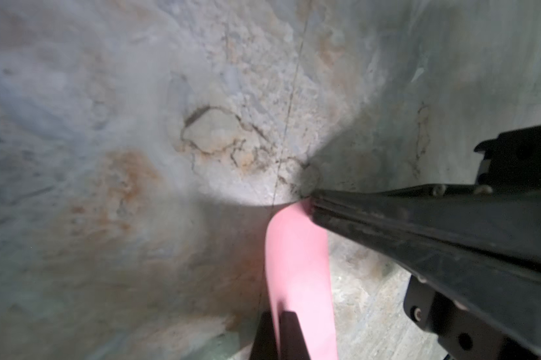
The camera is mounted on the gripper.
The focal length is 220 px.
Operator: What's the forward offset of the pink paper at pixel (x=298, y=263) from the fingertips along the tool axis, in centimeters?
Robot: approximately 1.4 centimeters
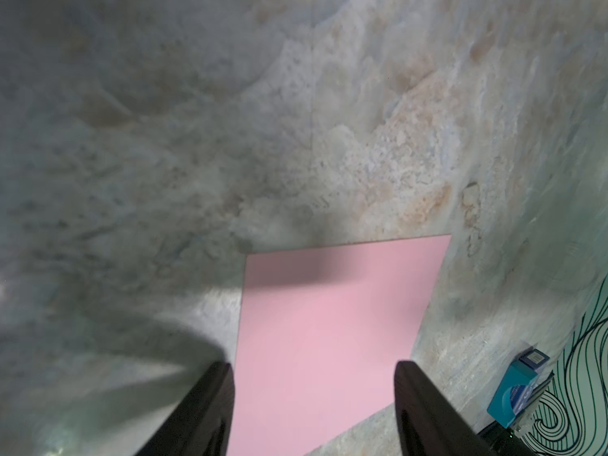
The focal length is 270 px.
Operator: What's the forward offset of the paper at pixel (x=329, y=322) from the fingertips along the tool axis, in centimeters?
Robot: approximately 2.8 centimeters
